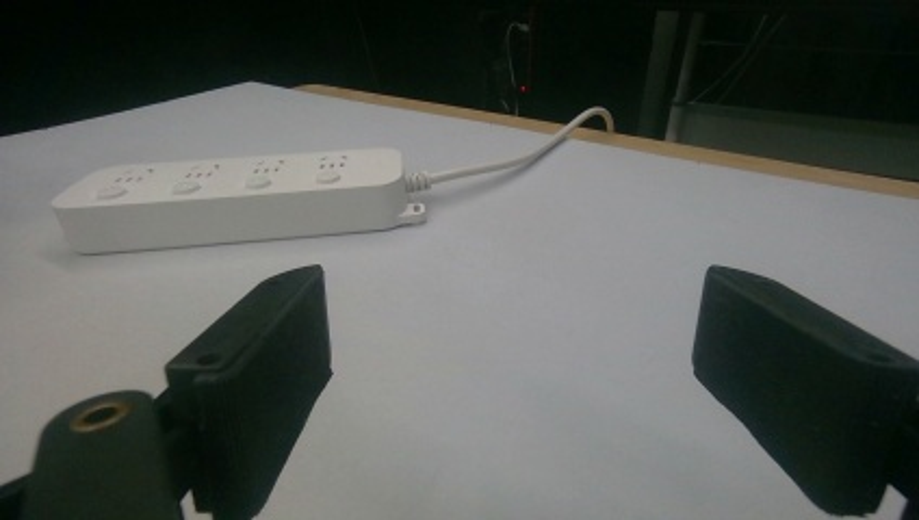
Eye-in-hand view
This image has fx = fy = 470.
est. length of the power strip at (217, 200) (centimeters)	19.8
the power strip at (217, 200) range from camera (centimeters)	27.4
